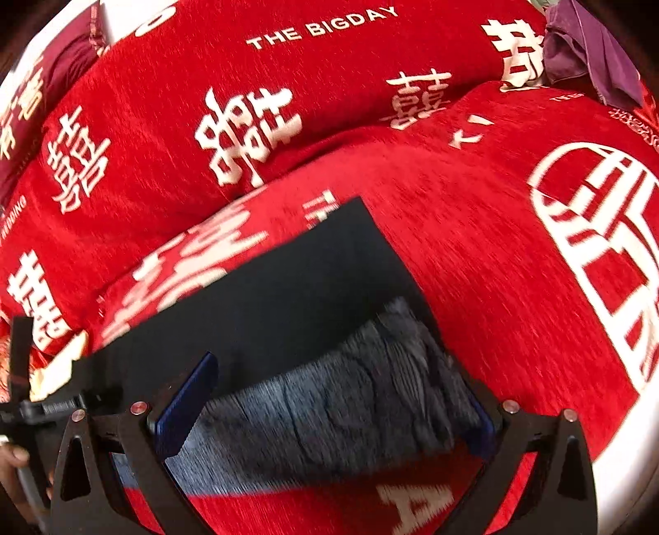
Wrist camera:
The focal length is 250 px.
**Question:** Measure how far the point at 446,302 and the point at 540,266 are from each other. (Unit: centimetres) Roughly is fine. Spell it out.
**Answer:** Seven centimetres

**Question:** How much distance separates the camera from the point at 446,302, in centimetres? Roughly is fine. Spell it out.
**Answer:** Thirteen centimetres

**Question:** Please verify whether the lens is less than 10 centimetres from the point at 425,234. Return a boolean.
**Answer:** False

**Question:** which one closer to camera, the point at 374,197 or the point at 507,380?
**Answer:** The point at 507,380

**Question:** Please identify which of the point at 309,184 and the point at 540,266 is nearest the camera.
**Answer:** The point at 540,266

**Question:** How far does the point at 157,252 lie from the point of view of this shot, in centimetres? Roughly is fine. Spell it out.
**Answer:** Forty-five centimetres

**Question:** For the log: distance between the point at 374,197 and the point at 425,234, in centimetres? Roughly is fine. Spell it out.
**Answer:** Eight centimetres

